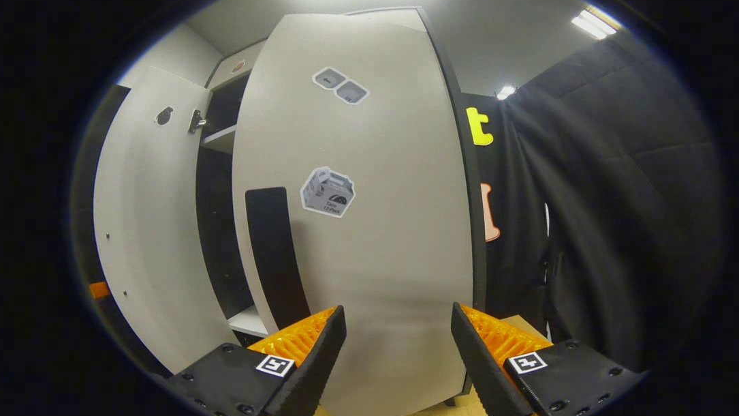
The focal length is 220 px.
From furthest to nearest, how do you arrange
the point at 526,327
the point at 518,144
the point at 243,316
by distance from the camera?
1. the point at 518,144
2. the point at 526,327
3. the point at 243,316

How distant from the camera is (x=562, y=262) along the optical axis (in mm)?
668

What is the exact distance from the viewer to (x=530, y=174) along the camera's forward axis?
2.877 ft

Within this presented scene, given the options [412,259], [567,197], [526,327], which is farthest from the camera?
[567,197]

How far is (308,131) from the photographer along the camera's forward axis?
0.23 meters

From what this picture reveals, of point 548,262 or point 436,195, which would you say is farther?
point 548,262

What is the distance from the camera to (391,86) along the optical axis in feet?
0.78

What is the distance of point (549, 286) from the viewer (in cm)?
69.5

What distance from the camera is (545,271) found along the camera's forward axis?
74.2cm

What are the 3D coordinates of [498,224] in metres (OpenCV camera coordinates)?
(0.627, 0.087, 0.916)

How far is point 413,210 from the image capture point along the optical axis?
0.766 ft

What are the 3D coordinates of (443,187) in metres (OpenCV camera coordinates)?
(0.084, -0.027, 0.235)

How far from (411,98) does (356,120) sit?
0.08 m

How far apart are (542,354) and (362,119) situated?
27.5 centimetres

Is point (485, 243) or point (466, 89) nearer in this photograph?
point (485, 243)

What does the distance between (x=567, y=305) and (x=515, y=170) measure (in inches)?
32.66

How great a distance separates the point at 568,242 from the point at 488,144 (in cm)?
70.5

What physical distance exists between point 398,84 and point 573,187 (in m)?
0.89

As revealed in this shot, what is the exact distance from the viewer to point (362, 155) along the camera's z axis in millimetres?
232

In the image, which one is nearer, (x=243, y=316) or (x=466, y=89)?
(x=243, y=316)

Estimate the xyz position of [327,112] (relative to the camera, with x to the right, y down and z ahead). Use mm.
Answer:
(-53, -128, 232)

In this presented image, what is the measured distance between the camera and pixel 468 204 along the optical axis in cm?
23.7

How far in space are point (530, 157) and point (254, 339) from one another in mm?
1395
